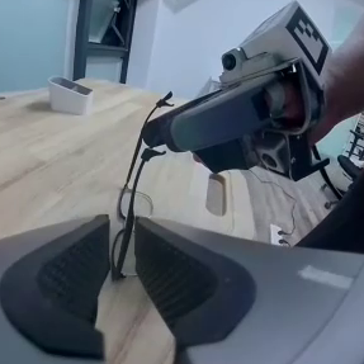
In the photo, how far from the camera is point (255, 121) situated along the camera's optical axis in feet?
0.472

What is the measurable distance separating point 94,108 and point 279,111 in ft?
1.821

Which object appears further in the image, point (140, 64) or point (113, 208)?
point (140, 64)

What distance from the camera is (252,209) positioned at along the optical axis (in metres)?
0.352

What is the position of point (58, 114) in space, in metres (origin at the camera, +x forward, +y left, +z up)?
(0.427, 0.334, 0.174)

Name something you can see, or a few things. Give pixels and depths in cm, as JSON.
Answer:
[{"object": "eyeglasses", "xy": [123, 223], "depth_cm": 24.3}, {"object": "small white box", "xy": [71, 96], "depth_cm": 42.7}]

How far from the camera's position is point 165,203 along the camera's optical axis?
30.4 cm

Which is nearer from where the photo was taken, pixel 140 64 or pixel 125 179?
pixel 125 179

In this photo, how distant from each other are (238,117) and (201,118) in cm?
2.9

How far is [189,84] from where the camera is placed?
3.037 m

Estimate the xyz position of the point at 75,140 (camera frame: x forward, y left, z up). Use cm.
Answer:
(35.5, 22.3, 8.1)

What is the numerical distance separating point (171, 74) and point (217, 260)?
134.46 inches

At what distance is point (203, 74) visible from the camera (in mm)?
2952

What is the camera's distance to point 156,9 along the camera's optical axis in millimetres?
1773

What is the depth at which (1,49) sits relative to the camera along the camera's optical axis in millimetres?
548

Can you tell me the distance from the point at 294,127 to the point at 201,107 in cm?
8.8

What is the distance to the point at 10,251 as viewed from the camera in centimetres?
5.7

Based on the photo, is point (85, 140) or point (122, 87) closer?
point (85, 140)
